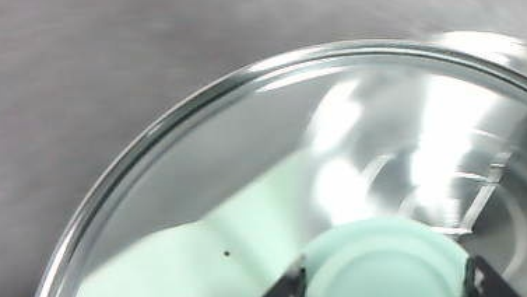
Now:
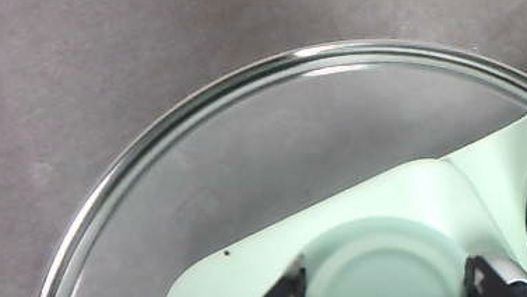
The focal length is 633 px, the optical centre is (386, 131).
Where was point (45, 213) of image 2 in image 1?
out of view
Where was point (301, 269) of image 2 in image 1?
on the gripper
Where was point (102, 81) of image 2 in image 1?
out of view
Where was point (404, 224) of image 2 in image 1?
moved
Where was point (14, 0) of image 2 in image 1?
out of view
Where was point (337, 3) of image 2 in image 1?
[97, 66]
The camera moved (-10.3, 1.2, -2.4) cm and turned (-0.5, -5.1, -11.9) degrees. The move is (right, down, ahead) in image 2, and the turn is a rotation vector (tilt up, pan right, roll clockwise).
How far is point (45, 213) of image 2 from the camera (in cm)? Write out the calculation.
Same point in image 1: out of view, so can't triangulate
Estimated depth ≈ 38.8 cm
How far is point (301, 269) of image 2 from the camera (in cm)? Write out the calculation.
Same point in image 1: it moves with the camera, so can't triangulate
Estimated depth ≈ 11.5 cm
